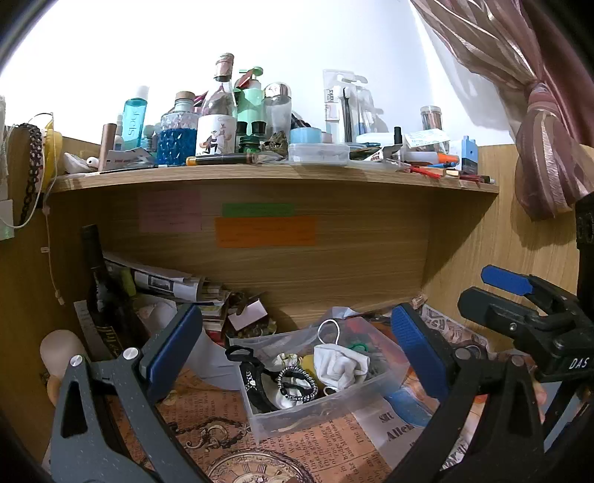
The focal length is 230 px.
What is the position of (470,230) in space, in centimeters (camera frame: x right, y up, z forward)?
(38.1, 2.3, 39.5)

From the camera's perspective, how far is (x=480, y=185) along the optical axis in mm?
292

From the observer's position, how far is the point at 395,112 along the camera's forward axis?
47.4 centimetres

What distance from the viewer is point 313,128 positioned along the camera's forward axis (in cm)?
22.9

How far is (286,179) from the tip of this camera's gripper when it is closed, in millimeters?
152

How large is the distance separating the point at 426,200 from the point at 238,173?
19.47 inches

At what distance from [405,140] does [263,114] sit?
25.0cm

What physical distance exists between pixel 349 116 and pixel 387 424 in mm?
548

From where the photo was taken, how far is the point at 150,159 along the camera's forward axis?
24.5 centimetres

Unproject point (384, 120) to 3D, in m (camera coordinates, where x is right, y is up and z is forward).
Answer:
(0.216, 0.295, 0.477)

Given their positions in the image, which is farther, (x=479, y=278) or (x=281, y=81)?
(x=281, y=81)

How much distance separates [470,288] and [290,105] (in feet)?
1.167

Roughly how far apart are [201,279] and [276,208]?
0.216m

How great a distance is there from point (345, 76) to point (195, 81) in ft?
1.074

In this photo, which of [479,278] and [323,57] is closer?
[479,278]

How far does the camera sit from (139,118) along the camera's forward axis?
0.272 metres

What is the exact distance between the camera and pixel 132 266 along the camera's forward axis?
303mm

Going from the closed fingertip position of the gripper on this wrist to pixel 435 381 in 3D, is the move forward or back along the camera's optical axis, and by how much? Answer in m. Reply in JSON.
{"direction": "back", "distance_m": 0.070}

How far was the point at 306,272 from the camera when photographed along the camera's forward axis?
504 mm

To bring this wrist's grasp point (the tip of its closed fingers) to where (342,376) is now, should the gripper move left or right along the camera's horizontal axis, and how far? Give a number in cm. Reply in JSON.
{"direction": "right", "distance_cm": 6.0}

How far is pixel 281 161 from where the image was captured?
23.5 cm

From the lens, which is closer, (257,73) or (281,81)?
(257,73)

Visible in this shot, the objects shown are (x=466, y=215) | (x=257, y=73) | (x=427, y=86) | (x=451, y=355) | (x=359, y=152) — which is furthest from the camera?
(x=427, y=86)

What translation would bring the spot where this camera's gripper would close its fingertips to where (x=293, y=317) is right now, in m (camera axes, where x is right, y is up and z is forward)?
(-0.008, -0.149, 0.391)

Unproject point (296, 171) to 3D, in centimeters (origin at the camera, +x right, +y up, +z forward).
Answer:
(0.0, 7.3, 23.7)

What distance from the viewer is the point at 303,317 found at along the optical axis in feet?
1.726

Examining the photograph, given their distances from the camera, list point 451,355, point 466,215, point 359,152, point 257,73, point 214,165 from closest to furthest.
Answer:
point 451,355, point 214,165, point 359,152, point 257,73, point 466,215
